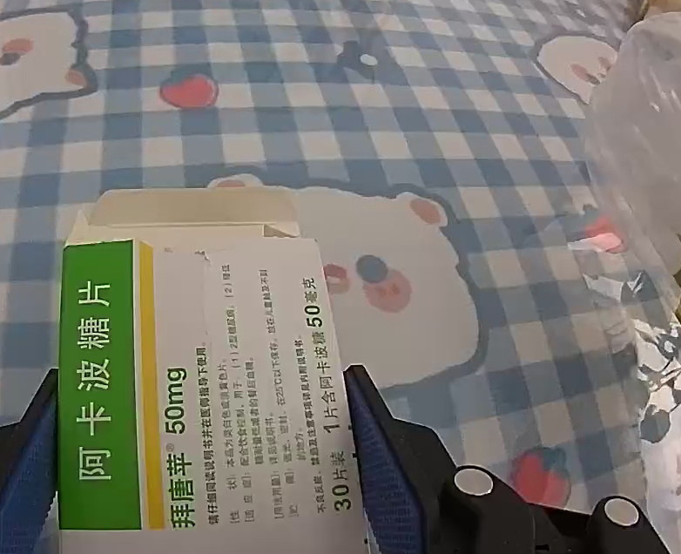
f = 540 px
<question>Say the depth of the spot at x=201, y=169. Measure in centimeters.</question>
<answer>about 18.4 cm</answer>
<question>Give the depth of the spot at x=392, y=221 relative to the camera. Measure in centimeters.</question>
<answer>about 19.2 cm</answer>
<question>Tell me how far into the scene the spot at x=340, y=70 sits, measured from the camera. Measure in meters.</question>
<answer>about 0.229 m</answer>
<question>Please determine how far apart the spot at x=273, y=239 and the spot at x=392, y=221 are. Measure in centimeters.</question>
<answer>about 7.6 cm</answer>
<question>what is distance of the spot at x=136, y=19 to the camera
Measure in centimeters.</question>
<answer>about 22.1 cm</answer>
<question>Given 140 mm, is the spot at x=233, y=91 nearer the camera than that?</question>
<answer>nope</answer>
